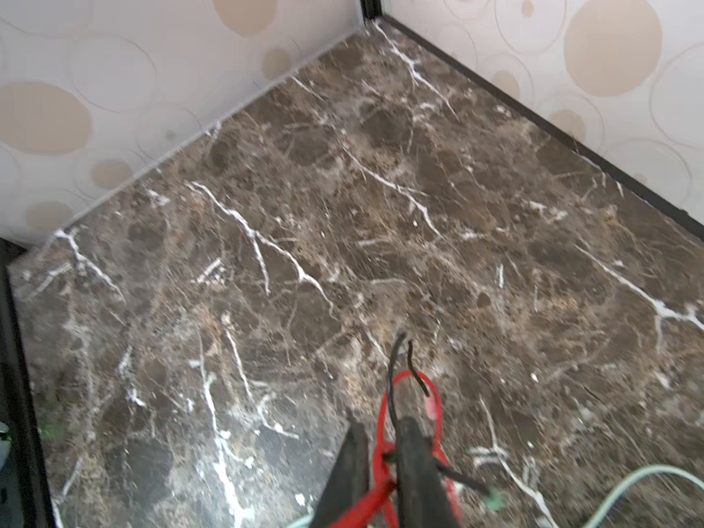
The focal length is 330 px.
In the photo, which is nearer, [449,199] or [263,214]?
[449,199]

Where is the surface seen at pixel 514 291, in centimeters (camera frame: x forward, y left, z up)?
(34.9, -18.2, -2.9)

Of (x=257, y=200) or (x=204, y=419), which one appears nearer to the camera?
(x=204, y=419)

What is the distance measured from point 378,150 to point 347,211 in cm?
10.2

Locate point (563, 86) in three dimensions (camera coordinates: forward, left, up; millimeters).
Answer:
(400, -282, 221)

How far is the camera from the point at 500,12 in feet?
1.360

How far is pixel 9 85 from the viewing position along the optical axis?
1.478 feet

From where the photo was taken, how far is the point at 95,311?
0.465m

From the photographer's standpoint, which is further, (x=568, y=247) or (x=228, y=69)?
(x=228, y=69)

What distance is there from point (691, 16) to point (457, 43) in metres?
0.309

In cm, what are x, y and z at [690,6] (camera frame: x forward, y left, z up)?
(25.7, -30.5, 21.8)

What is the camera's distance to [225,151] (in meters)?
0.530

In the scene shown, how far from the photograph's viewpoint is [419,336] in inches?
14.00

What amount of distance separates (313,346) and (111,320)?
27.4 centimetres

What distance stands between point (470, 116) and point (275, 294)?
35.7cm

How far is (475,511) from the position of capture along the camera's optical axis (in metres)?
0.289

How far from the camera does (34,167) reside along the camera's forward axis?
1.724 ft

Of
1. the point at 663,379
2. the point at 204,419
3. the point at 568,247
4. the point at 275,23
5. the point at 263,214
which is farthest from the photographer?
the point at 275,23

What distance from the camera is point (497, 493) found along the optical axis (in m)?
0.289

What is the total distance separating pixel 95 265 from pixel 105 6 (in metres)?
0.322

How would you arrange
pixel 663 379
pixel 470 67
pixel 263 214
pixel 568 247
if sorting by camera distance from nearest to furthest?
pixel 663 379 → pixel 568 247 → pixel 263 214 → pixel 470 67

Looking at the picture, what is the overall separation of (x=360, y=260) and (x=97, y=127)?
459mm

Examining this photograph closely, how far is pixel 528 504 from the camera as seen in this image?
0.281 meters
